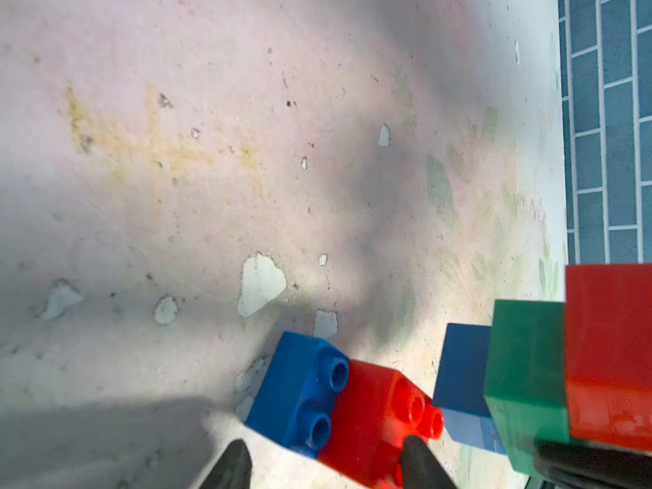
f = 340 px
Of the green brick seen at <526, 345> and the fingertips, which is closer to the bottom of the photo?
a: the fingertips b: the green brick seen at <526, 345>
a

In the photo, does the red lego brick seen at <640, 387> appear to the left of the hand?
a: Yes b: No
b

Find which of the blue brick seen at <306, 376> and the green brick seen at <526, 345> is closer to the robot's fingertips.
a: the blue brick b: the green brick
a

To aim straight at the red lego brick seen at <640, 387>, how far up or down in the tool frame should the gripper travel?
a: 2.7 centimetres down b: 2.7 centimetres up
b

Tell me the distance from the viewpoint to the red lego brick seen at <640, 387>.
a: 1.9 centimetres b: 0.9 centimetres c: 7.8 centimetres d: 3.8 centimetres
c

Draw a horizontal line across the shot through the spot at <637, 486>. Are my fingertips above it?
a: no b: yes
b

